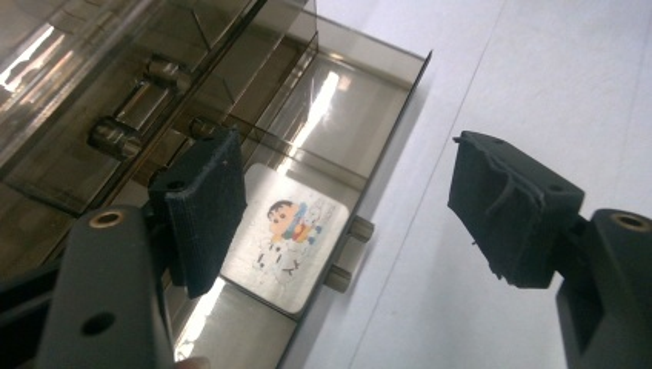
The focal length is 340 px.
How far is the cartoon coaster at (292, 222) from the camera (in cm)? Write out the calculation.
True span ≈ 5.9 cm
Opposite edges: (249, 291), (302, 185)
Span in the image = √((302 − 249)² + (291 − 185)²) = 119 px
Depth = focal length × true span ÷ span in the image = 340 × 5.9 ÷ 119 = 16.9 cm
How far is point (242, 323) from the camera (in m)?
0.154
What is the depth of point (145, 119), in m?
0.097
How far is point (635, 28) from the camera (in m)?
0.223
